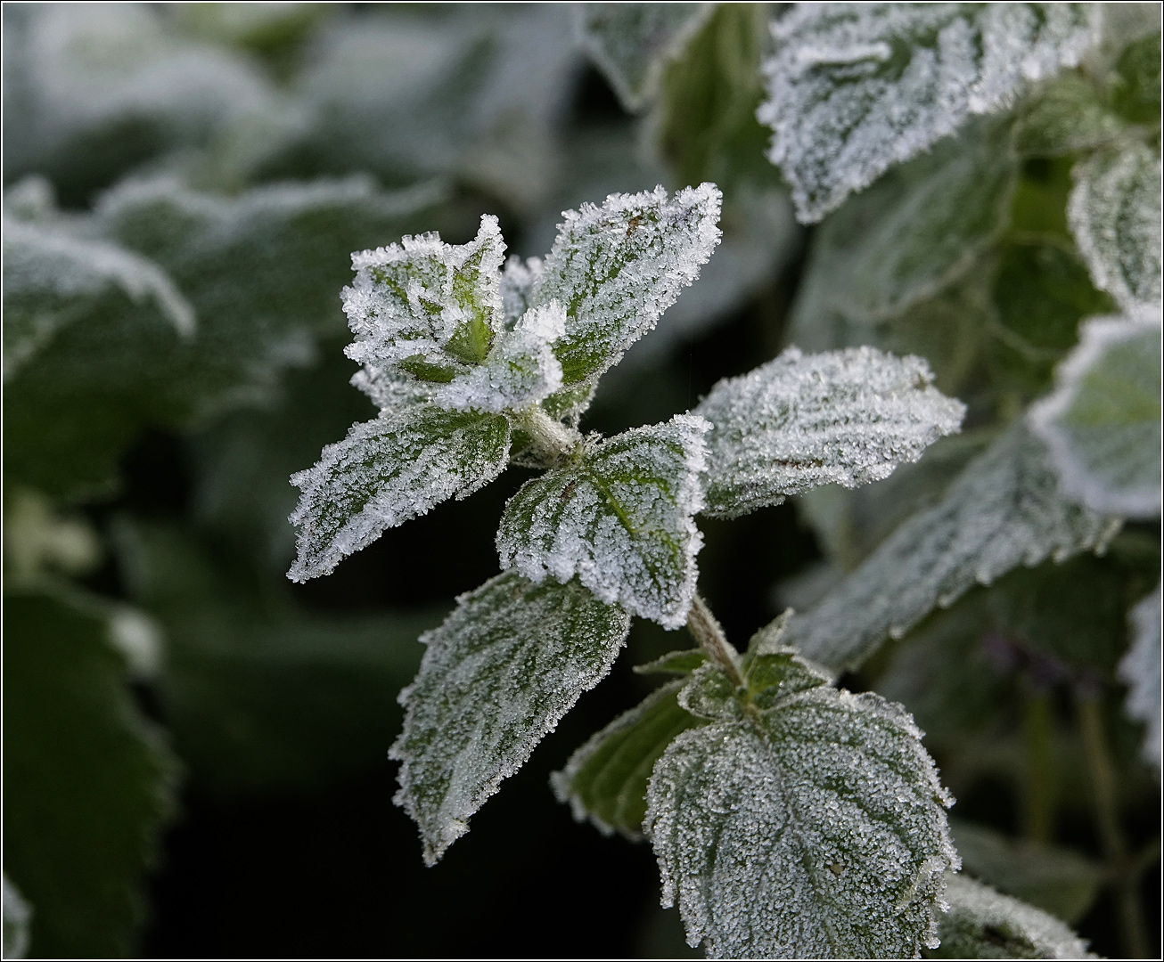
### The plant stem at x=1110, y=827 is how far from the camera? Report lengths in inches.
12.1

